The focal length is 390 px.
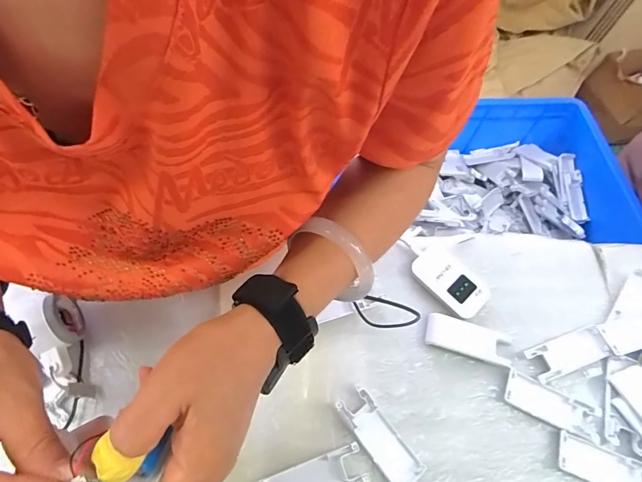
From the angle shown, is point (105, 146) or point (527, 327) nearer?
point (105, 146)

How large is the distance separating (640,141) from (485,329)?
0.624m

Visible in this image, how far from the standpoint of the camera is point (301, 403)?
425mm

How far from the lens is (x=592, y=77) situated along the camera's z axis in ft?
5.468

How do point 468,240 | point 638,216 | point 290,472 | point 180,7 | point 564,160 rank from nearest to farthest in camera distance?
1. point 180,7
2. point 290,472
3. point 468,240
4. point 638,216
5. point 564,160

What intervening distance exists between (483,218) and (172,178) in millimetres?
704

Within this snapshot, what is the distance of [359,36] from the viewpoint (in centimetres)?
16.7

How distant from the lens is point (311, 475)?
38.9cm

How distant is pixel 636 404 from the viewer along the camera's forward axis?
17.75 inches

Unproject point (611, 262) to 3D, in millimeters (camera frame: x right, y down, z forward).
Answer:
(406, 30, 554)

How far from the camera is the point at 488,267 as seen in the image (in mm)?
532

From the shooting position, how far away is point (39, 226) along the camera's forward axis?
22.2cm

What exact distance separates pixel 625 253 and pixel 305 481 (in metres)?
0.526

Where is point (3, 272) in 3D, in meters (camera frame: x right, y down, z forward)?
(-0.181, 0.018, 0.216)

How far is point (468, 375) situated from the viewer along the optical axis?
1.527 ft

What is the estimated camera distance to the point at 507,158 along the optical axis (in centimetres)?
85.0

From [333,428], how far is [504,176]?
65.1 centimetres

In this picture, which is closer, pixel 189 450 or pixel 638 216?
pixel 189 450

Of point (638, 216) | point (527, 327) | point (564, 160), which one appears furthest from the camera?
point (564, 160)

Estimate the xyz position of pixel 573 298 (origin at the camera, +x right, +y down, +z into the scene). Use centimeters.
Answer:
(33.7, 7.6, 52.7)

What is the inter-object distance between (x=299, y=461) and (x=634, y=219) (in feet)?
2.293

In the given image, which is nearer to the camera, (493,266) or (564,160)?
(493,266)

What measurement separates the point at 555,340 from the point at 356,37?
0.475 m
